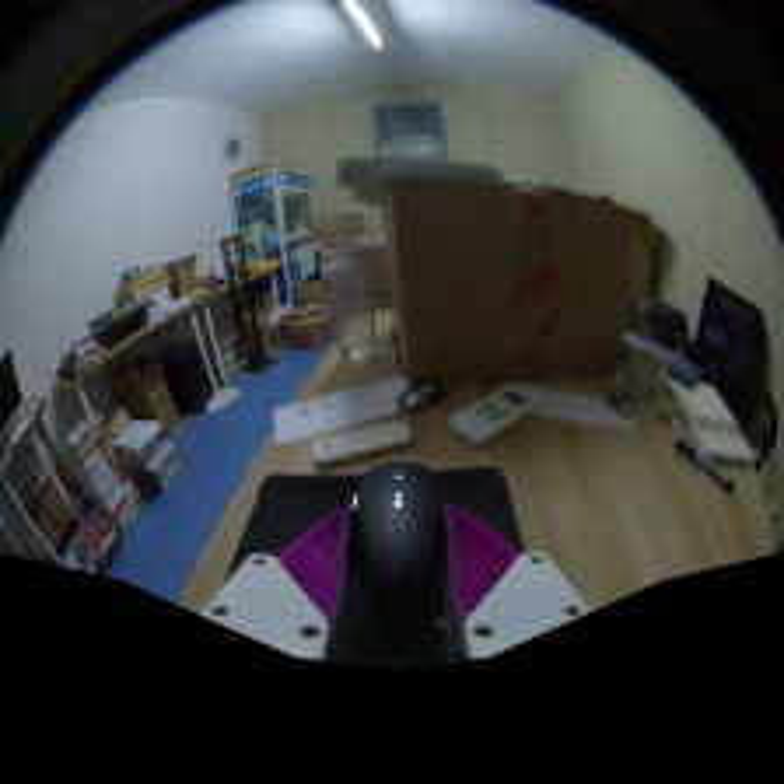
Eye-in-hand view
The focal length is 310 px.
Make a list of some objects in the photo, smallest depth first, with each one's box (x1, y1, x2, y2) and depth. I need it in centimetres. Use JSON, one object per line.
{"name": "black mouse pad", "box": [228, 469, 522, 578], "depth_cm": 28.2}
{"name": "white remote control", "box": [312, 420, 410, 466], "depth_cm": 34.5}
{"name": "white remote control", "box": [448, 385, 532, 448], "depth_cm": 36.5}
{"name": "white paper sheet", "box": [525, 385, 637, 430], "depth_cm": 37.4}
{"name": "large cardboard box", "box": [385, 178, 651, 385], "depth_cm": 38.4}
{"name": "white paper sheet", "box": [273, 378, 410, 444], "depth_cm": 45.2}
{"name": "clear plastic cup", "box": [322, 248, 374, 364], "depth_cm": 47.5}
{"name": "book stack", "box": [112, 420, 178, 500], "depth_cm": 110.3}
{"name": "white paper sheet", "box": [116, 420, 161, 452], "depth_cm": 114.8}
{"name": "large cardboard box", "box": [112, 360, 178, 434], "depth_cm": 147.9}
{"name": "large cardboard box", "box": [164, 256, 196, 298], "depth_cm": 187.2}
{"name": "blue white display cabinet", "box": [231, 168, 315, 312], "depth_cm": 260.3}
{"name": "large cardboard box", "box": [315, 214, 364, 248], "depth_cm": 298.4}

